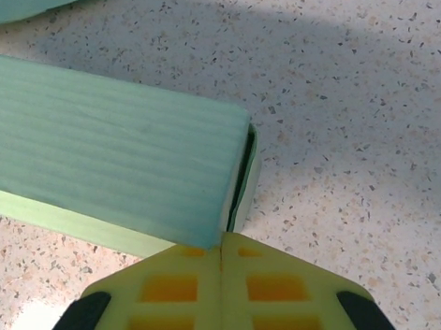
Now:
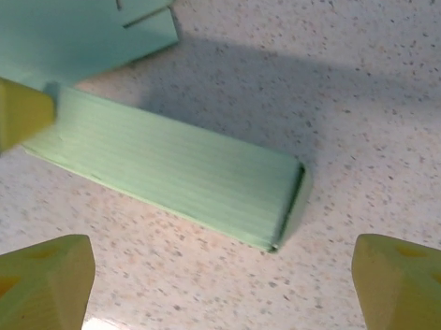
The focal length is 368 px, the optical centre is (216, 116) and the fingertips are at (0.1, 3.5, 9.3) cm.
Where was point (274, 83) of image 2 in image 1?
[232, 54]
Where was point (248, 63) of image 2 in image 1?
[201, 25]
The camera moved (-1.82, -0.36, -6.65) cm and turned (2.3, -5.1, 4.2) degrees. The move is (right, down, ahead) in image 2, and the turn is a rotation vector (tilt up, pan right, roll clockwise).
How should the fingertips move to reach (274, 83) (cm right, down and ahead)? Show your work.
Match in image 1: (232, 54)
Lens distortion: small
Without the rotation = (232, 54) rotated by (-2.3, 5.1, -4.2) degrees = (261, 66)
Disparity in y = 66 - 83 = -17 px
Pixels from centre = 66 - 116 = -50 px
Depth = (focal length * move down - pixels from centre * move ahead) / disparity = (368 * (-0.36) - (-50) * (-6.65)) / (-17) = (-132.48 - 332.5) / (-17) = -464.98 / (-17) = 27.4 cm
Right of the camera = (x - centre x) * depth / focal length = (274 - 216) * 27.4 / 368 = 4.3 cm
Down from the camera = (y - centre y) * depth / focal length = (83 - 116) * 27.4 / 368 = -2.5 cm
From the fingertips = (right, down, depth) - fingertips = (4.3, -2.5, 27.4) - (0.1, 3.5, 9.3) = (4.2, -6.0, 18.1) cm
Would closing now pinch that exact spot? no
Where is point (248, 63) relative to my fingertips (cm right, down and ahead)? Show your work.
Match in image 1: (201, 25)
Lens distortion: small
Without the rotation = (201, 25) rotated by (-2.3, 5.1, -4.2) degrees = (228, 41)
Disparity in y = 41 - 63 = -22 px
Pixels from centre = 41 - 116 = -75 px
Depth = (focal length * move down - pixels from centre * move ahead) / disparity = (368 * (-0.36) - (-75) * (-6.65)) / (-22) = (-132.48 - 498.75) / (-22) = -631.23 / (-22) = 28.7 cm
Right of the camera = (x - centre x) * depth / focal length = (248 - 216) * 28.7 / 368 = 2.5 cm
Down from the camera = (y - centre y) * depth / focal length = (63 - 116) * 28.7 / 368 = -4.1 cm
From the fingertips = (right, down, depth) - fingertips = (2.5, -4.1, 28.7) - (0.1, 3.5, 9.3) = (2.4, -7.6, 19.4) cm
Would closing now pinch that exact spot? no
